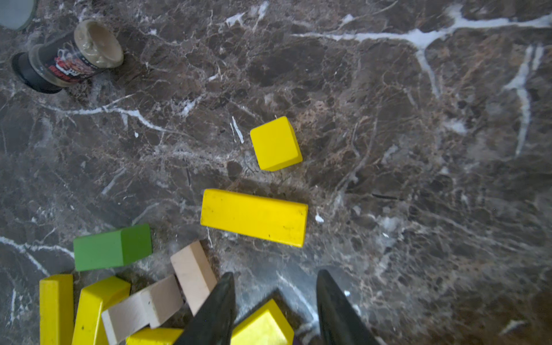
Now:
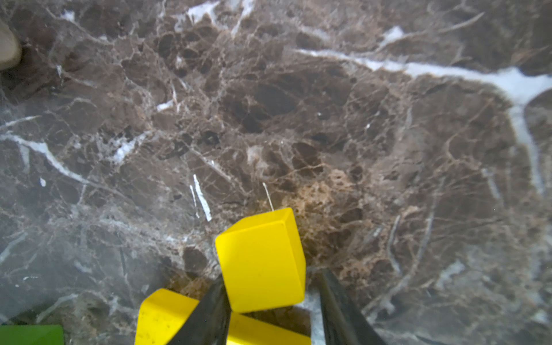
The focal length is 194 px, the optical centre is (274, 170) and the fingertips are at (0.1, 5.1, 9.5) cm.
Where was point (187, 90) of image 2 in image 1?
[226, 66]
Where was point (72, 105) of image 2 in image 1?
[155, 84]
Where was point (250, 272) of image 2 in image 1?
[269, 146]
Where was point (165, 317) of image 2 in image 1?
[219, 194]
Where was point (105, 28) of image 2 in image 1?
[175, 36]
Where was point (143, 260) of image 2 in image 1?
[202, 174]
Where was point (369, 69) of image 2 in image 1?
[334, 40]
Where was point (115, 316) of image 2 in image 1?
[183, 213]
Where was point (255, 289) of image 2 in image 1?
[272, 155]
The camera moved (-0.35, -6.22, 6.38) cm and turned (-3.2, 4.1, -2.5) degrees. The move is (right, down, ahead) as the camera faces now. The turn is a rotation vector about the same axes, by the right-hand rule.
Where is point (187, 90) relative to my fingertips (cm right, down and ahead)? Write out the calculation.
In image 1: (226, 66)
Lens distortion: small, but non-square pixels can throw off triangulation
Depth ≈ 11.3 cm
Right of the camera ≈ -5.1 cm
Down from the camera ≈ -4.4 cm
Offset = (right, down, depth) − fingertips = (-5.1, -4.4, 11.3) − (0.1, 5.1, 9.5) = (-5.2, -9.5, 1.8) cm
Is that point where the fingertips would close? no
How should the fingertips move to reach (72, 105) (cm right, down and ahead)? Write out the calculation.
In image 1: (155, 84)
Lens distortion: small
Corrected for the turn = (155, 84) rotated by (3.2, -4.1, 2.5) degrees = (136, 60)
Parallax in x = 136 − 72 = 64 px
Pixels from centre = 136 − 274 = -138 px
Depth = (focal length × move right − pixels from centre × move ahead) / parallax = (194 × (-0.35) − (-138) × 6.38) / 64 = (-67.9 − (-880.44)) / 64 = 812.54 / 64 = 12.7 cm
Right of the camera ≈ -13.3 cm
Down from the camera ≈ -4.0 cm
Offset = (right, down, depth) − fingertips = (-13.3, -4.0, 12.7) − (0.1, 5.1, 9.5) = (-13.4, -9.1, 3.2) cm
Is that point where the fingertips would close? no
